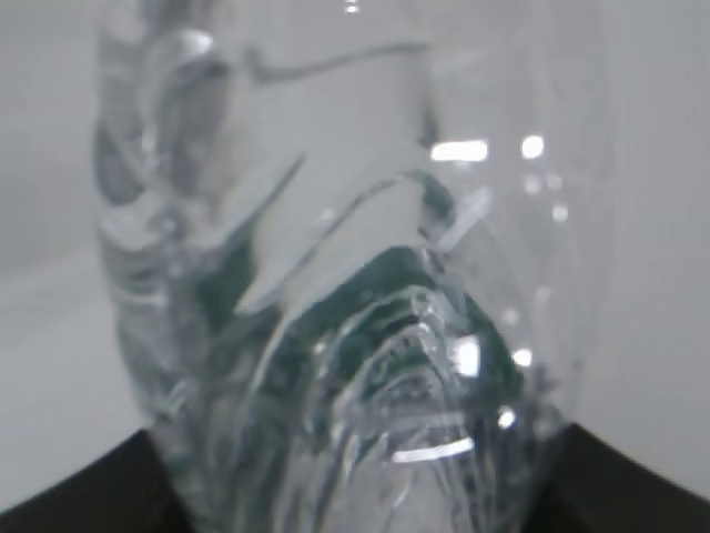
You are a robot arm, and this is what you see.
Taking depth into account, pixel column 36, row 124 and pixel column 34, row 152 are 1.5 cm apart.
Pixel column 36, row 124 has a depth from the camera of 29.2 cm.
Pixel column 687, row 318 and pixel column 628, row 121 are 12.1 cm apart.
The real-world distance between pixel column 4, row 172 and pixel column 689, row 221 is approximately 37.1 cm.
